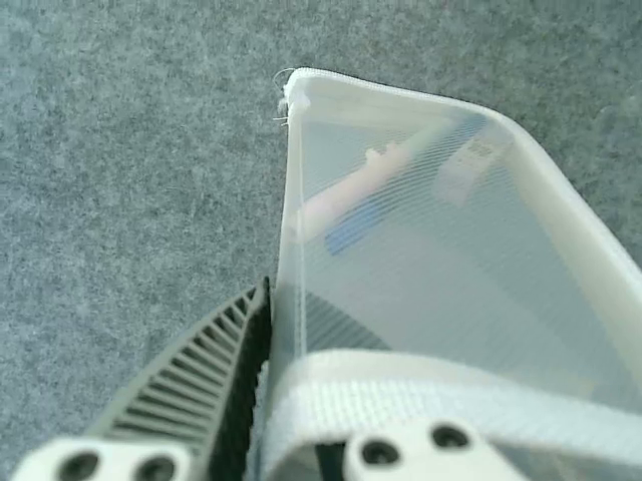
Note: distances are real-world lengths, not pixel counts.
### How far are point <101, 275> and point <216, 268> from each other?
6.0 cm

### Depth estimate for point <101, 275>, please.
23.8 cm

### Give me the depth of point <226, 213>.
23.9 cm

### Give me the direct distance from point <226, 213> to point <271, 16>.
10.8 cm

### depth from camera for point <271, 16>
24.2 cm

